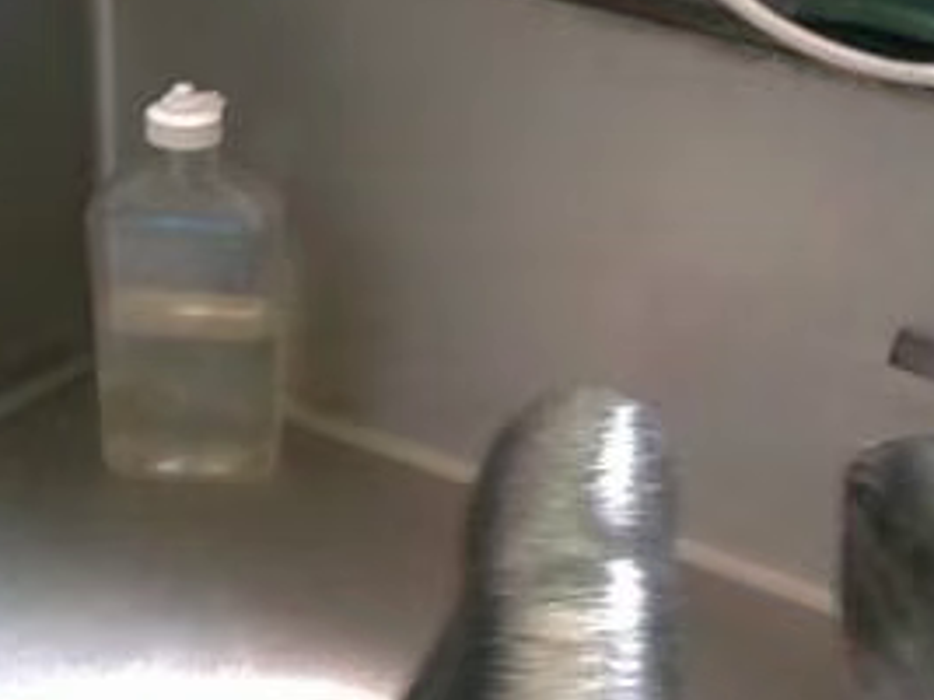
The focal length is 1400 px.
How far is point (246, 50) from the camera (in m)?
0.600
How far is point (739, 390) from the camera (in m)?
0.564
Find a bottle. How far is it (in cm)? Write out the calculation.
Location: (187, 292)
Opposite edges: (190, 82), (190, 477)
Size in pixels = 477 - 82 = 395 px
Real size: about 17.3 cm
Depth = focal length * real size / size in pixels = 1400 * 17.3 / 395 = 61.3 cm
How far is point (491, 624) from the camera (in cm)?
7.1
